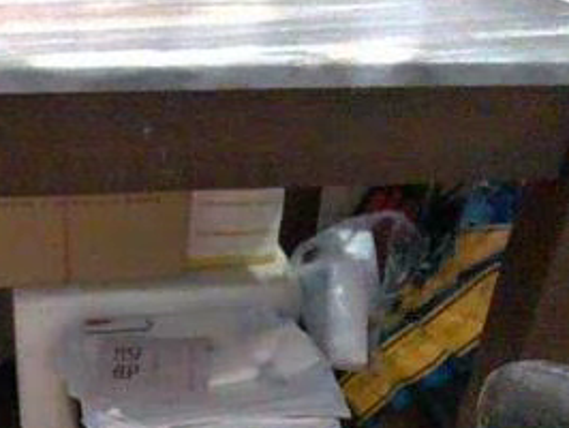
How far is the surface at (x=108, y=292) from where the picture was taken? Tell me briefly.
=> 106.9 centimeters.
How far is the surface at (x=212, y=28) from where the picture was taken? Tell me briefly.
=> 59.1 centimeters.
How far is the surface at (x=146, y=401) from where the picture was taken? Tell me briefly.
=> 92.8 centimeters.
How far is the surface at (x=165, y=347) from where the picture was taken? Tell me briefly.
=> 101.6 centimeters.
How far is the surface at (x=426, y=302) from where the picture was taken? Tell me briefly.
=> 106.8 centimeters.
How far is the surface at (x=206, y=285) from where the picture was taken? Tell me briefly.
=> 110.8 centimeters.
